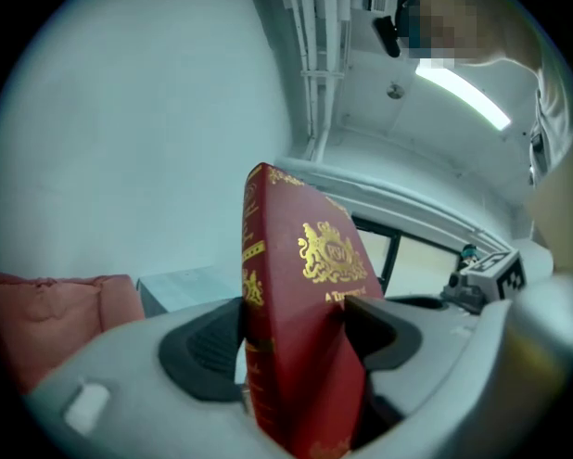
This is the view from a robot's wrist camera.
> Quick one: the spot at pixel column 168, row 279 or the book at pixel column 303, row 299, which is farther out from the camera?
spot at pixel column 168, row 279
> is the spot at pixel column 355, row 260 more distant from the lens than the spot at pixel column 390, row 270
No.
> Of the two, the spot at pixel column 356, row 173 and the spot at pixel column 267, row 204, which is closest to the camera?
spot at pixel column 267, row 204
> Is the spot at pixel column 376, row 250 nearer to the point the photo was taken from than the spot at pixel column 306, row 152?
No.
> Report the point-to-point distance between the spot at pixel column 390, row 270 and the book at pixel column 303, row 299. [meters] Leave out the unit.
2.757
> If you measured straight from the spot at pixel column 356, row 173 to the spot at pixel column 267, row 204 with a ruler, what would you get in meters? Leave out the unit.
1.710
